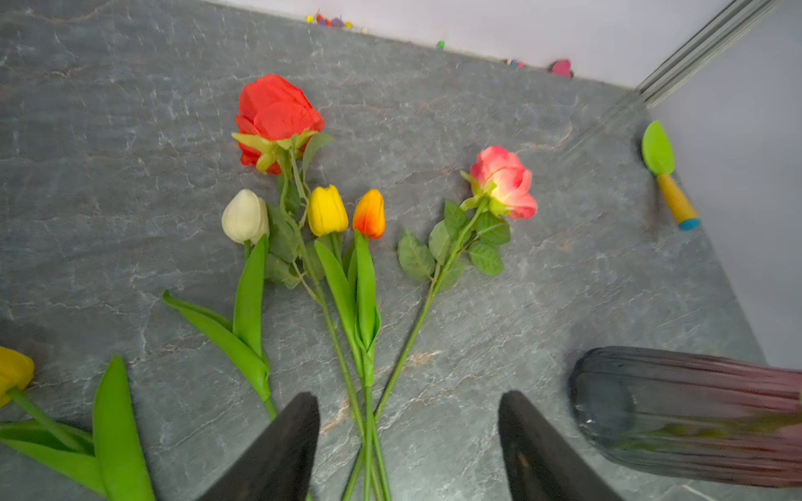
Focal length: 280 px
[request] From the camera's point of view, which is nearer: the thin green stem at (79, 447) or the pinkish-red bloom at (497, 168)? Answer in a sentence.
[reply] Of the thin green stem at (79, 447) and the pinkish-red bloom at (497, 168), the one in front from the camera's view is the thin green stem.
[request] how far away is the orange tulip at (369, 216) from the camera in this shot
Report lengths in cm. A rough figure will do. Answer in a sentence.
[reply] In this image, the depth of the orange tulip at (369, 216) is roughly 27 centimeters.
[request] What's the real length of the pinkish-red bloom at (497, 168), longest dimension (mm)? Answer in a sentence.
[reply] Physically, the pinkish-red bloom at (497, 168) is about 88 millimeters in length.
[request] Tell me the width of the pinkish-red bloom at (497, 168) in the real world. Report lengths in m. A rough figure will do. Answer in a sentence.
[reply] The pinkish-red bloom at (497, 168) is roughly 0.05 meters across.
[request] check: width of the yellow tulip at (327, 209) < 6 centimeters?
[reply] yes
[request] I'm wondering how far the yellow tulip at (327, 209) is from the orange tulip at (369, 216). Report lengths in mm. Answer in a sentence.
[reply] The orange tulip at (369, 216) and the yellow tulip at (327, 209) are 40 millimeters apart.
